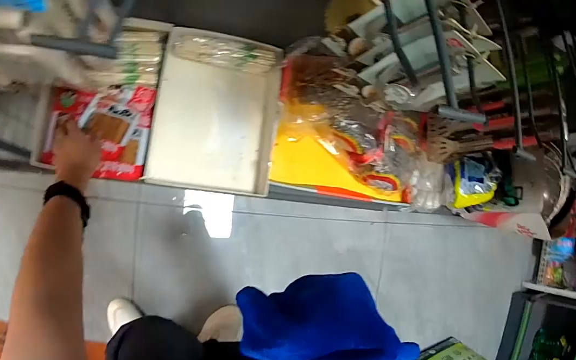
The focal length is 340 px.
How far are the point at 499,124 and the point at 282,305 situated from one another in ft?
1.31

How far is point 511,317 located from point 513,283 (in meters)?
0.17

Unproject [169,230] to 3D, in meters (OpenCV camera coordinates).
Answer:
(-0.311, 0.134, 0.835)

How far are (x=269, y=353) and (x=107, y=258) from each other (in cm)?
62.4

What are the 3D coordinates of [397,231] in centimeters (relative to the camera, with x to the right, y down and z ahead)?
(38.8, 18.0, 113.2)

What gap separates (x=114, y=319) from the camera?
701 millimetres

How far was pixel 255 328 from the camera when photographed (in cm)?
32.3

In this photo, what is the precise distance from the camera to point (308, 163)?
882mm

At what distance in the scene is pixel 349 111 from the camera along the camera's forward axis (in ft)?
2.37

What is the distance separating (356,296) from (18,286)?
1.037 feet

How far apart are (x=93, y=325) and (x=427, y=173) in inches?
38.42

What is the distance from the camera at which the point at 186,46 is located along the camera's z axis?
0.65 meters

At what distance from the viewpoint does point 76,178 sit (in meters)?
0.41

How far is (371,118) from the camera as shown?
28.55 inches

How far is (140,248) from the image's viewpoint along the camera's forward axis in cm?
79.6

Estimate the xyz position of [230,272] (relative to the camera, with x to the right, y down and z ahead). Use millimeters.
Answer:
(-157, 260, 899)

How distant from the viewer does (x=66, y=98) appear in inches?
22.99

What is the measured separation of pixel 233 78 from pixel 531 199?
2.819ft
